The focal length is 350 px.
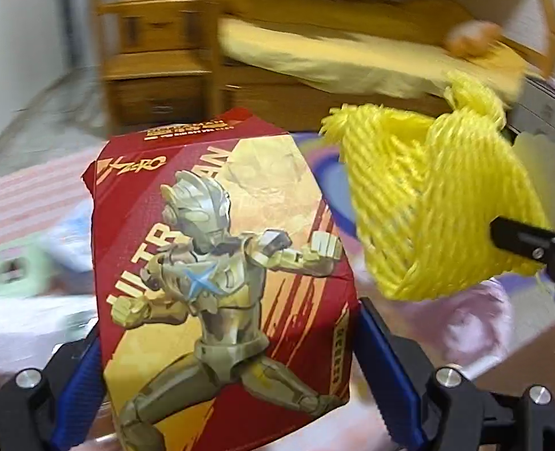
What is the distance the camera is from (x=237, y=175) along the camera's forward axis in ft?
0.397

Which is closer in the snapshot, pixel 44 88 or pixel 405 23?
pixel 44 88

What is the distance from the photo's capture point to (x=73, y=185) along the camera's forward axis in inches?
14.01

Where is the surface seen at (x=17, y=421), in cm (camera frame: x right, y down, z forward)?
(-5.3, 4.2, 5.0)

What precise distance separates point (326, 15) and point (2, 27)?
1.908m

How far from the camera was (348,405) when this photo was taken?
0.199 meters

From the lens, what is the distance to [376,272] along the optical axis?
183 mm

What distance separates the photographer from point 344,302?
104mm

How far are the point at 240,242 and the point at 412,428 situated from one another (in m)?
0.071

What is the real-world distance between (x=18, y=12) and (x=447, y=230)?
2.071 meters

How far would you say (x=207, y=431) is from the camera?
0.087 metres

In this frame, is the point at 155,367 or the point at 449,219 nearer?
the point at 155,367

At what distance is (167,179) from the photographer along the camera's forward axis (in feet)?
0.383

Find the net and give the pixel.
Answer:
[439, 206]

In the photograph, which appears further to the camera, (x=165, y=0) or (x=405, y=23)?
(x=405, y=23)

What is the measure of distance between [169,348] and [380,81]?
145.0cm

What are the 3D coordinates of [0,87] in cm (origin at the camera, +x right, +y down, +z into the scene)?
(-129.7, -66.5, 119.1)

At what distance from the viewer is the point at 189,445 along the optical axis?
0.085 m
